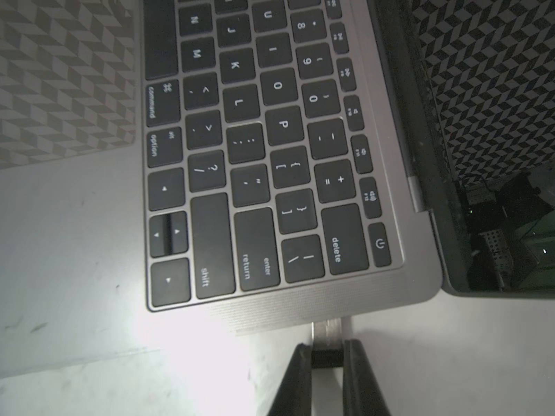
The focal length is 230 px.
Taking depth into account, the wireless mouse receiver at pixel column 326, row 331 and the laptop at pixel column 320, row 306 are 1.2 cm apart.
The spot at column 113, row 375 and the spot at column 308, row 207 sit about 10.2 cm from each other.
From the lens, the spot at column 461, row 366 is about 8.2 cm away.
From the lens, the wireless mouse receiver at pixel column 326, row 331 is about 9.2 cm away.
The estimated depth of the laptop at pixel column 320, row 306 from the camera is 8.9 cm.
